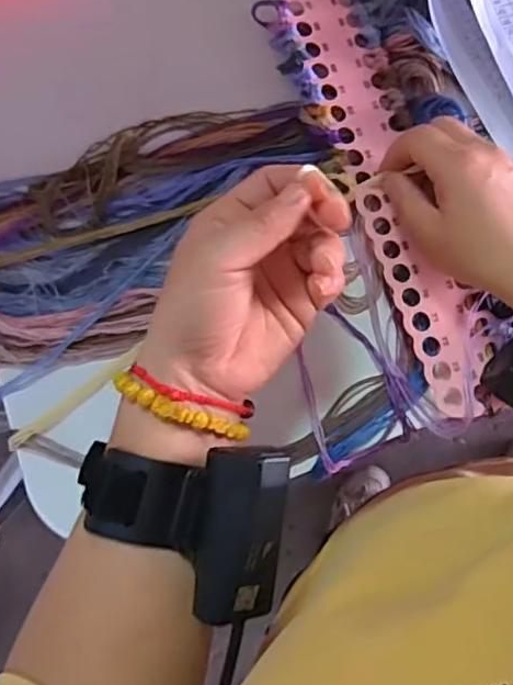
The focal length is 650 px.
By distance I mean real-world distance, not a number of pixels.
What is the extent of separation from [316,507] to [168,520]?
1004 mm

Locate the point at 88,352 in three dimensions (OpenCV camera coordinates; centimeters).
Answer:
(-9.9, 0.3, 41.6)

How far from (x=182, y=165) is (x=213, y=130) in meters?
0.031

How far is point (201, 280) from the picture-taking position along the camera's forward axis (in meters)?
0.286

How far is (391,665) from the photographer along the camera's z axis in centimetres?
22.6

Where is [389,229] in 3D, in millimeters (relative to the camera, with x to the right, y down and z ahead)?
(83, -70, 385)

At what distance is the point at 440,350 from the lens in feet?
1.222

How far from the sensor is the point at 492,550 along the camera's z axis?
0.878 feet

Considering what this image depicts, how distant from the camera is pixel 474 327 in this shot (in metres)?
0.380

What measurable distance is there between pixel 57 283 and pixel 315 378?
0.548 feet

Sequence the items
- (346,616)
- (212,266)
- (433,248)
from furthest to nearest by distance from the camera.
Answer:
(433,248) > (212,266) > (346,616)

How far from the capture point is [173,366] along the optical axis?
0.301 meters

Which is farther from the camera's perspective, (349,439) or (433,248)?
(349,439)

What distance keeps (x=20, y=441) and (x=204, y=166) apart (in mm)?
198

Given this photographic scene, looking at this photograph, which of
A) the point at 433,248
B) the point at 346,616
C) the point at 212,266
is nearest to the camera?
the point at 346,616

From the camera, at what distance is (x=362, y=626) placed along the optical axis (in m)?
0.245

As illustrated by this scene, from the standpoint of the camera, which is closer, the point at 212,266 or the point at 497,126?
the point at 212,266

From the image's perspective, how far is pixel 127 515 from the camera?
29.3 centimetres

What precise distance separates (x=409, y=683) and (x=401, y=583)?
4.8 centimetres

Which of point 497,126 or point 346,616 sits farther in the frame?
point 497,126

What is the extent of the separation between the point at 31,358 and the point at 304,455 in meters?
0.176

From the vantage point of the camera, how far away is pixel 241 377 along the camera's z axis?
1.027ft

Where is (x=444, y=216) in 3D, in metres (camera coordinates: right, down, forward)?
(0.102, -0.068, 0.334)
